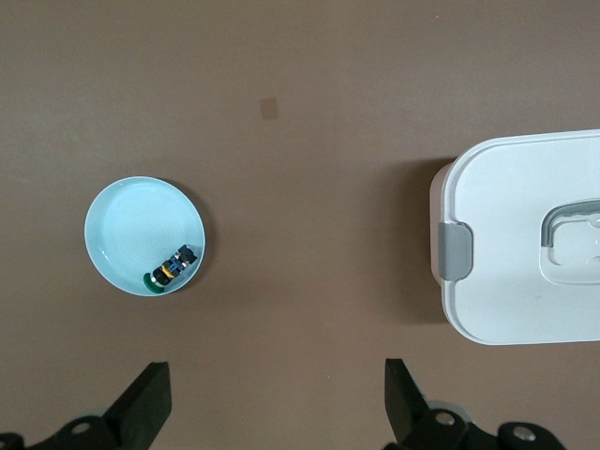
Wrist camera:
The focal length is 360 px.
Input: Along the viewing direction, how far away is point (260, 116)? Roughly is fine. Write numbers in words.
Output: five hundred thirty-two millimetres
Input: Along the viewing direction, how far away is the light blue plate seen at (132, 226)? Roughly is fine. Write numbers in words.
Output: five hundred sixty-six millimetres
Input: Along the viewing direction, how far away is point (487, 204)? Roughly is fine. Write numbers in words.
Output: three hundred ninety-six millimetres
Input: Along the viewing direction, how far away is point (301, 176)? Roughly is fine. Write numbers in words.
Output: five hundred forty-four millimetres
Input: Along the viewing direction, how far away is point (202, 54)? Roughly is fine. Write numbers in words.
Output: five hundred twenty-one millimetres
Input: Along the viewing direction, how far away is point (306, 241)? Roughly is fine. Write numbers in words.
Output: five hundred sixty millimetres
